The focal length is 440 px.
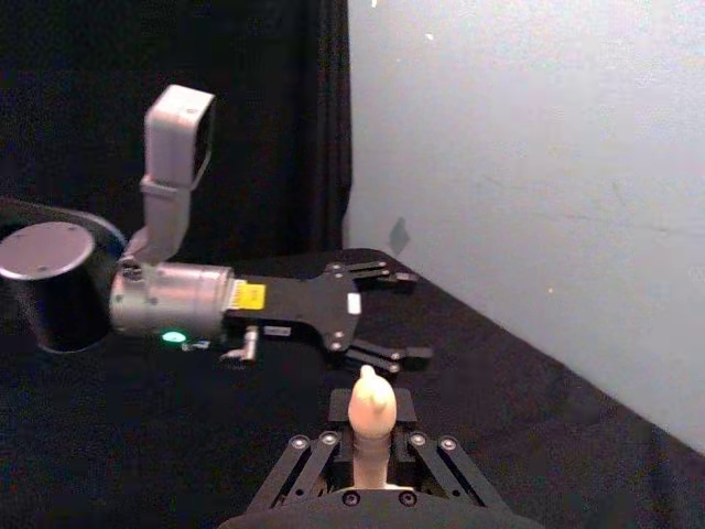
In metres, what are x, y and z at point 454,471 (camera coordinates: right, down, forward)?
(0.030, 0.059, 0.124)

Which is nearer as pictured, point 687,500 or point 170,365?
point 687,500

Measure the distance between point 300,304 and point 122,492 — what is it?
18.9 centimetres

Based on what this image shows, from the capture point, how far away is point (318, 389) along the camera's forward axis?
0.44m

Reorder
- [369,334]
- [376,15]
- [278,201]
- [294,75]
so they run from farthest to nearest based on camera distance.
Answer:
[278,201]
[294,75]
[376,15]
[369,334]

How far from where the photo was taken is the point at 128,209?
0.81m

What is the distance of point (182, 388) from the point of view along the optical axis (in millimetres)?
428

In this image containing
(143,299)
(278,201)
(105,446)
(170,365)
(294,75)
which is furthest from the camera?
(278,201)

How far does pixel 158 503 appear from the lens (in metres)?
0.31

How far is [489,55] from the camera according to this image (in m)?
0.54

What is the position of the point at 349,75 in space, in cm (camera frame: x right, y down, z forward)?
(0.0, -38.1, 87.1)

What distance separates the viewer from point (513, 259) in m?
0.55

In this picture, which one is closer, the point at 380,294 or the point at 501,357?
the point at 501,357

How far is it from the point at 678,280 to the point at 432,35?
1.524ft

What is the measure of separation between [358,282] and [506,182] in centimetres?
29.3

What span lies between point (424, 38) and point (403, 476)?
26.23 inches

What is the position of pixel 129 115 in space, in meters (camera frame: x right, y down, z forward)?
(-0.393, -0.267, 0.767)

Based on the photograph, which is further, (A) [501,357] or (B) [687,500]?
(A) [501,357]

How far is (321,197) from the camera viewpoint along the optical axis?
0.93 meters

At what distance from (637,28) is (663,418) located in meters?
0.36

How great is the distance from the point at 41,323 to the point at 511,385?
16.62 inches

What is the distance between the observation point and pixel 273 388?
435mm

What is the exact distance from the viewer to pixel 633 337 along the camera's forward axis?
424mm
